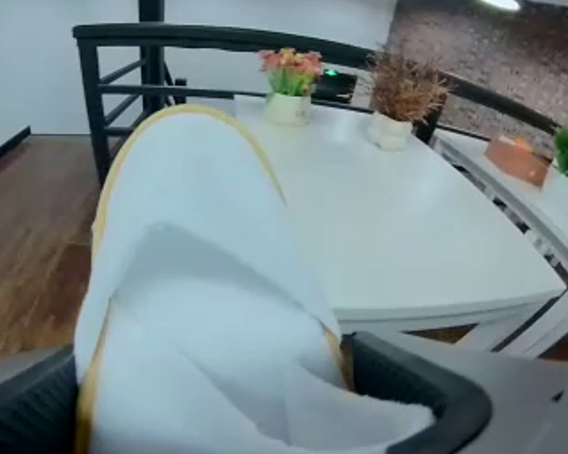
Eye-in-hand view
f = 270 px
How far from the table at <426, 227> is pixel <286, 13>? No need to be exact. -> 6.4 m.
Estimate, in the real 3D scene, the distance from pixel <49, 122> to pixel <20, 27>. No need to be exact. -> 1.1 m.
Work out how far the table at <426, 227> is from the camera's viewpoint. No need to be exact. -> 0.5 m.
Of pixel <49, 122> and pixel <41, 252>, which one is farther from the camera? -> Pixel <49, 122>.
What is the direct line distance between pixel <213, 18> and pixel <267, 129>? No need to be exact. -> 5.9 m.
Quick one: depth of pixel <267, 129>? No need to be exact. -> 0.7 m.
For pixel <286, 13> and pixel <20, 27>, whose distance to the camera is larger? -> Pixel <286, 13>.
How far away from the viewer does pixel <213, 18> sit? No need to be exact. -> 4.7 m.
